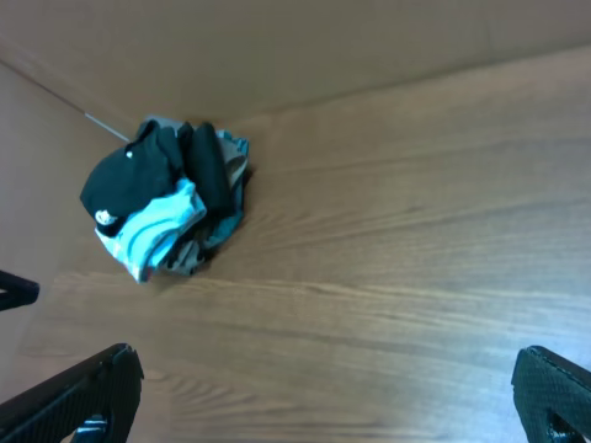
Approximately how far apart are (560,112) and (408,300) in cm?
33.0

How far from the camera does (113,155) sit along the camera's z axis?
2.337ft

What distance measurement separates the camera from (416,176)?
1.915ft

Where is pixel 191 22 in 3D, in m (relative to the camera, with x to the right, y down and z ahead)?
(-0.172, -0.332, 0.676)

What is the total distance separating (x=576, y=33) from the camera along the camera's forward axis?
53.8 cm

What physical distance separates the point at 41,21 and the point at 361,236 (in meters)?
0.689

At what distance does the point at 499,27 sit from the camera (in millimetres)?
560

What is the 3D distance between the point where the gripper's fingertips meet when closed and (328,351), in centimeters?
45.5

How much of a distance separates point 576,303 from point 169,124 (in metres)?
0.709

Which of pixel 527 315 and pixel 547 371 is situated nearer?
pixel 547 371

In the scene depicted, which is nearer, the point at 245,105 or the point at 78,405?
the point at 78,405

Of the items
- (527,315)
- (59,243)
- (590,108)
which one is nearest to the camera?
(527,315)

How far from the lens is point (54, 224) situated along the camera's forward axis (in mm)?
988

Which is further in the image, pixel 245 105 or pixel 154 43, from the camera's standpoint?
pixel 245 105

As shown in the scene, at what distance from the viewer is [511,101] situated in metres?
0.559

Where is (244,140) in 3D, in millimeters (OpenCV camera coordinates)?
(-102, -164, 823)

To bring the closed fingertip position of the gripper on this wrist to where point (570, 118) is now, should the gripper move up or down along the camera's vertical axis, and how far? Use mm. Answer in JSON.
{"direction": "up", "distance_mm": 172}

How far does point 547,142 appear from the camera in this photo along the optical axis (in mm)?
503

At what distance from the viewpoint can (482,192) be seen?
0.518m

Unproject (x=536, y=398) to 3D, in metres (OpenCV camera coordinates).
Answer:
(0.052, 0.038, 0.082)

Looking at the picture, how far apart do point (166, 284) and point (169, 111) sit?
40.6 centimetres

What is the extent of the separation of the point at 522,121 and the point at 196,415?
627mm

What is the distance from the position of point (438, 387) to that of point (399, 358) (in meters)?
0.055

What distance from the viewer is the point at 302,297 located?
58.8 centimetres

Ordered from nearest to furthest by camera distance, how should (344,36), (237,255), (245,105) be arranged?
(344,36) < (237,255) < (245,105)

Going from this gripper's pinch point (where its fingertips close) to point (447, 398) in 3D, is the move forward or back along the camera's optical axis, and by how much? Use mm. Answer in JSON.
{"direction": "forward", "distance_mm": 333}

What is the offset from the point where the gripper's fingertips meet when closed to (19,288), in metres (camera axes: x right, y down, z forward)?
(-0.179, 0.008, 0.167)
